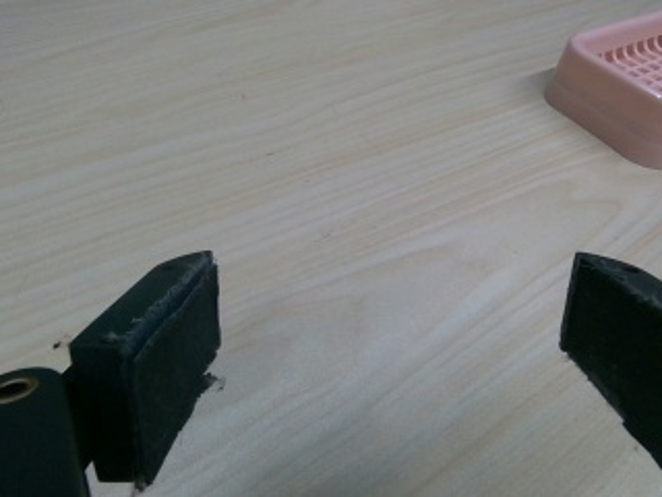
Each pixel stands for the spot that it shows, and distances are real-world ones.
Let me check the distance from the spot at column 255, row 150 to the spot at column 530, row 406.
About 162 millimeters apart.

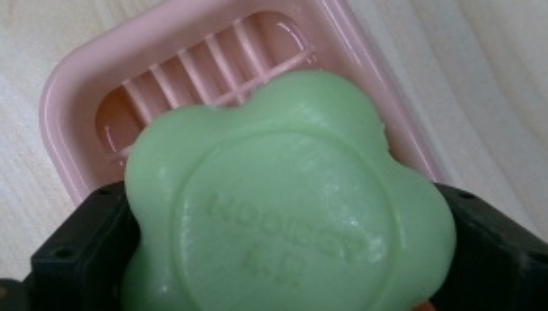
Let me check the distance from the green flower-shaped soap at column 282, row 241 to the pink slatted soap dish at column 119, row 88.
About 71 millimeters apart.

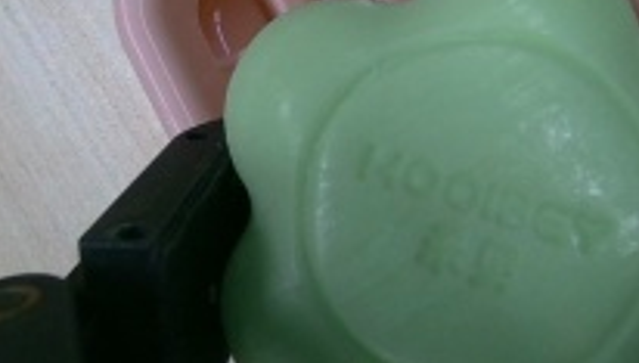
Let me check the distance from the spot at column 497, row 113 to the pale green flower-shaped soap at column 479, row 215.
About 11 millimeters apart.

